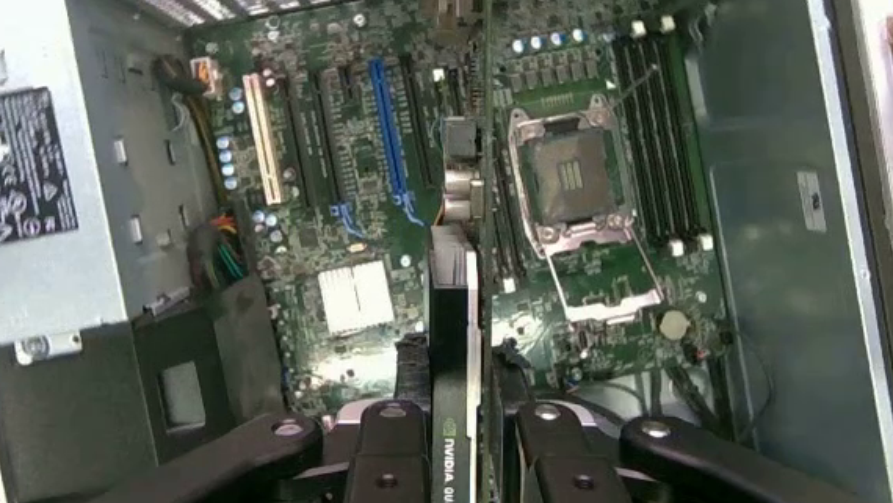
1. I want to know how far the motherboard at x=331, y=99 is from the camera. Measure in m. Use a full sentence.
The motherboard at x=331, y=99 is at a depth of 0.41 metres.
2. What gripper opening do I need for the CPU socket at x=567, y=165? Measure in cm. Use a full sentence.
Width-wise, the CPU socket at x=567, y=165 comes in at 7 centimetres.
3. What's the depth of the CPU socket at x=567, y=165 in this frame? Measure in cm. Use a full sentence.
Relative to the camera, the CPU socket at x=567, y=165 sits at a depth of 42 centimetres.
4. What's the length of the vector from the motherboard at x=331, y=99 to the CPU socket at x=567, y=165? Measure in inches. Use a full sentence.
Taking depth into account, the motherboard at x=331, y=99 and the CPU socket at x=567, y=165 are 7 inches apart.
